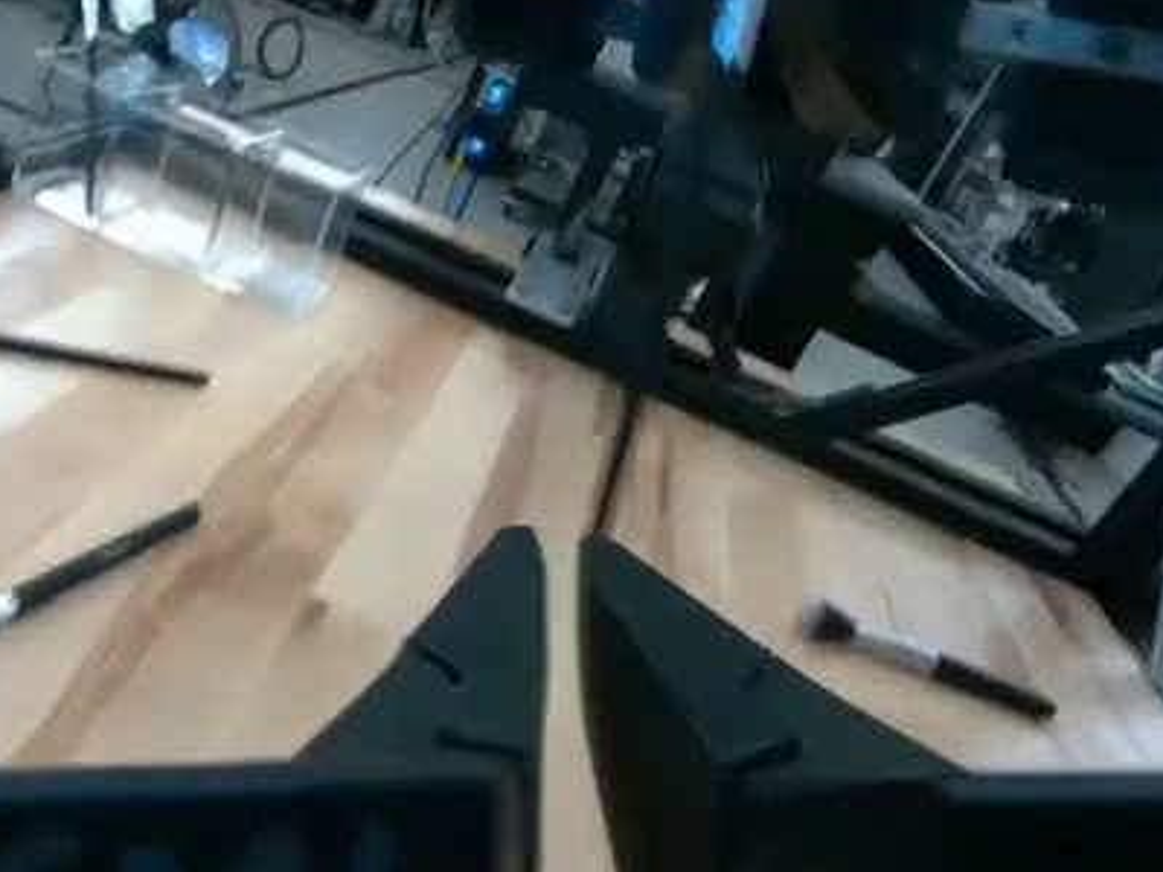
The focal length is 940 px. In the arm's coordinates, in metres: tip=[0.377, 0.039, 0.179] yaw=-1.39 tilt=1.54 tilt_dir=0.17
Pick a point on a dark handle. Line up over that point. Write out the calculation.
Dark handle: pixel (958, 675)
Where the gripper would land: below the picture
Offset right in the picture: about 0.288 m
Offset up in the picture: about 0.280 m
Picture right, in the arm's axes = (cos(yaw), sin(yaw)) = (cos(-1.39), sin(-1.39)) = (0.180, -0.984)
Picture up, in the arm's axes = (-sin(yaw), cos(yaw)) = (0.984, 0.180)
Move = offset right * picture right + offset up * picture up = 0.288 * (0.180, -0.984) + 0.280 * (0.984, 0.180) = (0.327, -0.233) m
New position = tip + move = (0.377, 0.039) + (0.327, -0.233) = (0.704, -0.194) m
Distance to move = sqrt(0.327^2 + (-0.233)^2) = 0.402 m
Lined up before the move (within 0.02 m)? 0.402 >= 0.02, so no
